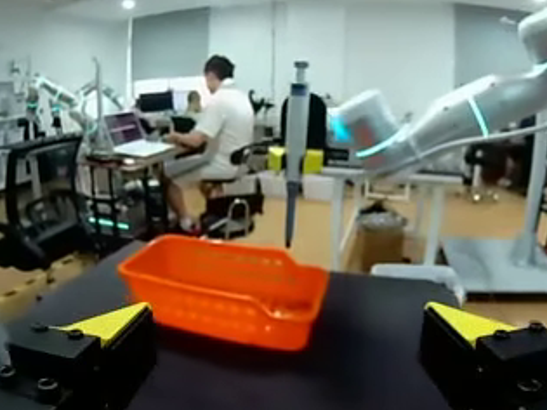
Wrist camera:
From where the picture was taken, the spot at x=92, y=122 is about 104.2 in away.
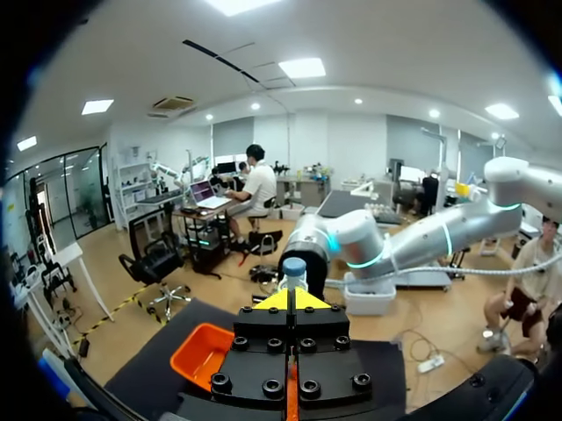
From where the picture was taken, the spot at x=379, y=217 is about 54.6 in away.
